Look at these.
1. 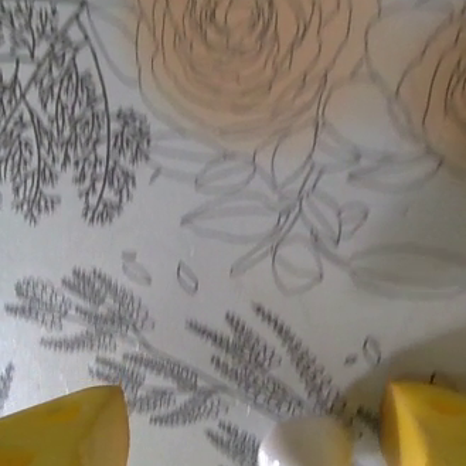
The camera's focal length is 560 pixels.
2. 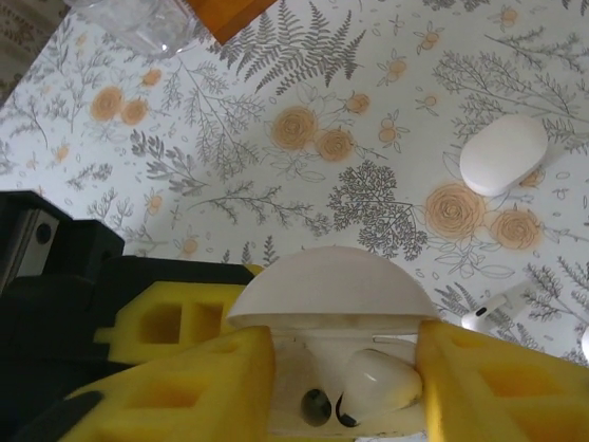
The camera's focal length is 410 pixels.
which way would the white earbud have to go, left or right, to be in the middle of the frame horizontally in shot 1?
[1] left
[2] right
1

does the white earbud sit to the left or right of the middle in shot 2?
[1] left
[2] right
2

